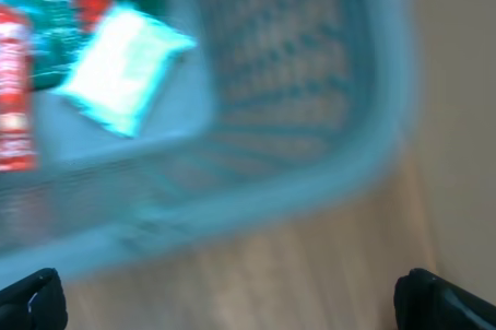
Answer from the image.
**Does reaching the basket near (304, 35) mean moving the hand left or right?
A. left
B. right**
B. right

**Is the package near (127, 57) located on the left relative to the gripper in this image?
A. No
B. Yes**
B. Yes

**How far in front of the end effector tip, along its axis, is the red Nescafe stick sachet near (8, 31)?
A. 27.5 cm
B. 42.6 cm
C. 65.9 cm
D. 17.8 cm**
A. 27.5 cm

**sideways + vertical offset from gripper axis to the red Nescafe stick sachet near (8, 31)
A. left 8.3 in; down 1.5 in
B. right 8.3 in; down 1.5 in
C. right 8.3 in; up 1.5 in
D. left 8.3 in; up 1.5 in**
D. left 8.3 in; up 1.5 in

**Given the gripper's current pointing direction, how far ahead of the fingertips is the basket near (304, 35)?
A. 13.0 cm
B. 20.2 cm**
B. 20.2 cm

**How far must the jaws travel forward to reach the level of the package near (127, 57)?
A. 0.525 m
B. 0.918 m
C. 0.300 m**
C. 0.300 m

